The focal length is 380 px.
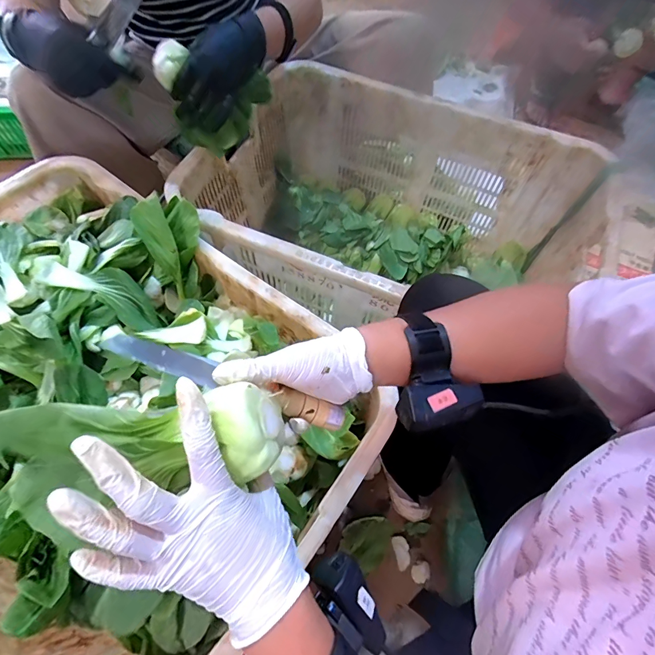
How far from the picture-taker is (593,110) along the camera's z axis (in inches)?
48.44

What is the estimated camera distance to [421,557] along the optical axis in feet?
2.215

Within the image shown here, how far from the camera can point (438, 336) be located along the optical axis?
32.4 cm

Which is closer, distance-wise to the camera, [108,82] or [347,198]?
[108,82]

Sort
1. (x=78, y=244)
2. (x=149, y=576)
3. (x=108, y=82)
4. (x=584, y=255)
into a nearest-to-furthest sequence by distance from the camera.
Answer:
1. (x=149, y=576)
2. (x=108, y=82)
3. (x=78, y=244)
4. (x=584, y=255)

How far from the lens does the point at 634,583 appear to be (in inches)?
8.40

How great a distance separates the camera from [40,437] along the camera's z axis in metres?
0.269

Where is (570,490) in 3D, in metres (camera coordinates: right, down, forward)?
(0.171, 0.115, 0.267)

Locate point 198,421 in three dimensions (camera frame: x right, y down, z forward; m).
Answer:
(-0.083, 0.061, 0.244)

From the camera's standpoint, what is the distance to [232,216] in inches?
30.48

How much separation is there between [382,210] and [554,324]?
63.2cm

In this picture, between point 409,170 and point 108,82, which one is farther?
point 409,170

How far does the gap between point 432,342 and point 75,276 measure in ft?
1.573

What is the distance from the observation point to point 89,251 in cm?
52.5

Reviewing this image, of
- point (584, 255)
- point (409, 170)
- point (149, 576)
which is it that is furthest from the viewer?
point (409, 170)

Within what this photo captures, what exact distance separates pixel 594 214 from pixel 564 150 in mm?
142

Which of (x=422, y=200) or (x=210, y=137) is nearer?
(x=210, y=137)

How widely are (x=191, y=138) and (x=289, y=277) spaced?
0.869 ft

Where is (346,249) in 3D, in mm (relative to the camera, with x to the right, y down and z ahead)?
(46, -184, 900)

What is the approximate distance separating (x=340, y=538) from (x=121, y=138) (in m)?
0.816

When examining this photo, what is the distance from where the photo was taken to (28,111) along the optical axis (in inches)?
23.18

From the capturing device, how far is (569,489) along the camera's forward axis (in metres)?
0.268

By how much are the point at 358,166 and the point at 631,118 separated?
689 mm
